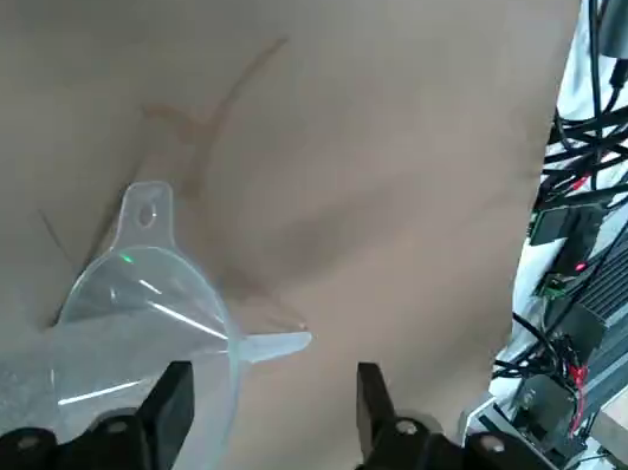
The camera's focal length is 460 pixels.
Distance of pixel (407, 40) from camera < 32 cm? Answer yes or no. yes
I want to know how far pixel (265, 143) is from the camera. 19.2 cm
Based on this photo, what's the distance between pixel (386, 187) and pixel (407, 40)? 7.4 cm
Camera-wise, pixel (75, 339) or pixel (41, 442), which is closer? pixel (41, 442)
